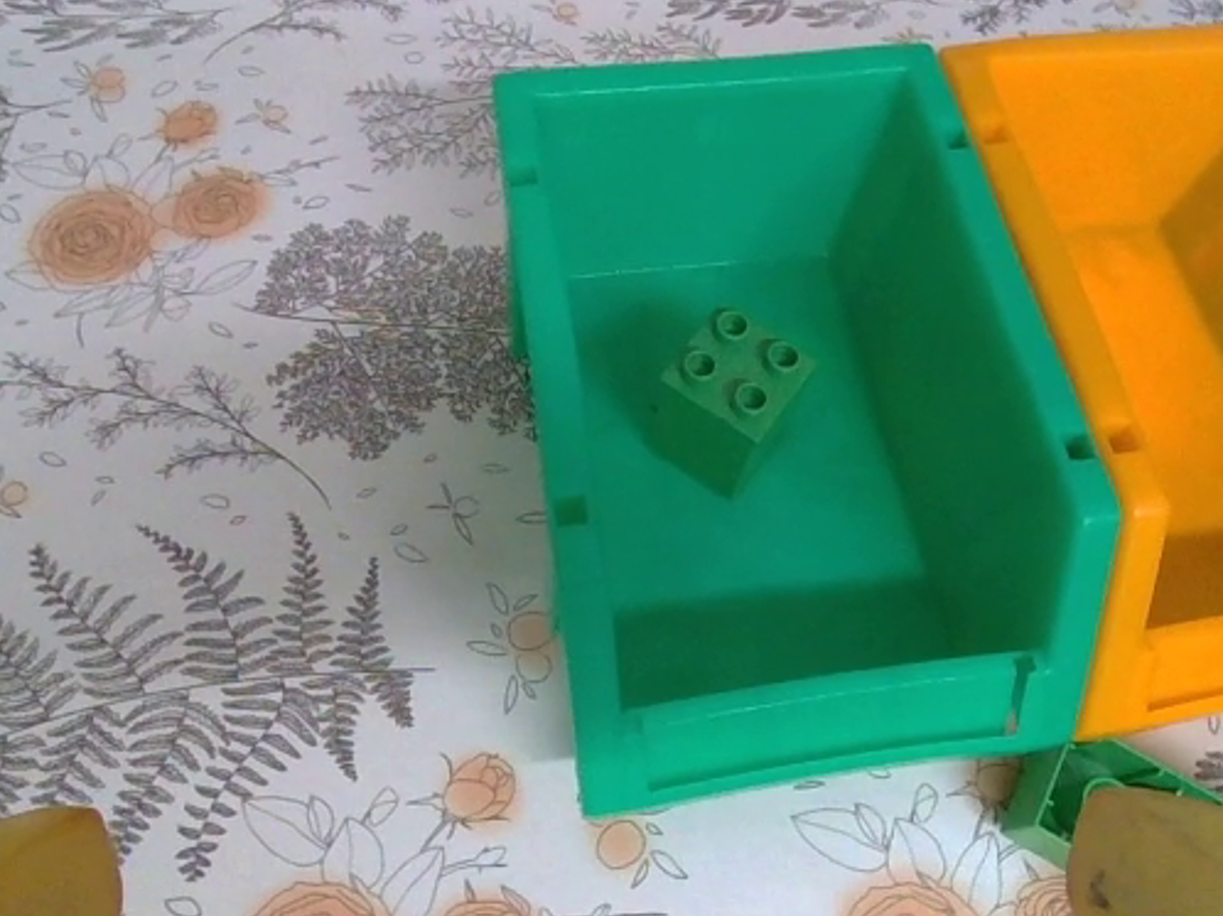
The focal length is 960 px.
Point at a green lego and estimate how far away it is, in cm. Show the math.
Position in the image: (730, 386)
Endpoints: (682, 466), (766, 330)
Apparent size = √((766 − 682)² + (466 − 330)²) = 160 px
Actual size ≈ 4.6 cm
Depth = focal length × actual size / apparent size = 960 × 4.6 / 160 = 27.6 cm
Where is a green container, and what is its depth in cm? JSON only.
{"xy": [890, 595], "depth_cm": 27.3}
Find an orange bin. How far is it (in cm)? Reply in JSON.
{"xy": [1167, 165], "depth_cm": 30.1}
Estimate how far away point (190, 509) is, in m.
0.279
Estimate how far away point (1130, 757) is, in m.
0.239
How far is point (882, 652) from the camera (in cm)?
26.6
